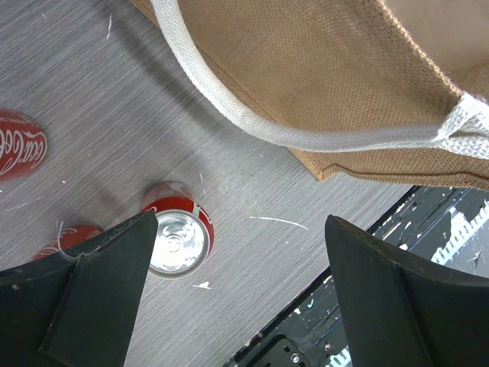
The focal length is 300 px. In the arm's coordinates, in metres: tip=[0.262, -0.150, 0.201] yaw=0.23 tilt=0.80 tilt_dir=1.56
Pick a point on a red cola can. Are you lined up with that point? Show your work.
Red cola can: at (23, 138)
Going straight down, the gripper lands at: (199, 181)
Gap right in the image: about -0.145 m
Gap up in the image: about 0.041 m
Image right, in the arm's axes = (cos(yaw), sin(yaw)) = (cos(0.23), sin(0.23)) = (0.974, 0.228)
Image up, in the arm's axes = (-sin(yaw), cos(yaw)) = (-0.228, 0.974)
Move = gap right * image right + gap up * image up = -0.145 * (0.974, 0.228) + 0.041 * (-0.228, 0.974) = (-0.151, 0.007) m
New position = tip + move = (0.262, -0.150) + (-0.151, 0.007) = (0.111, -0.143) m
Length of the move = sqrt((-0.151)^2 + 0.007^2) = 0.151 m
Lined up (within 0.02 m)? 0.151 >= 0.02, so no
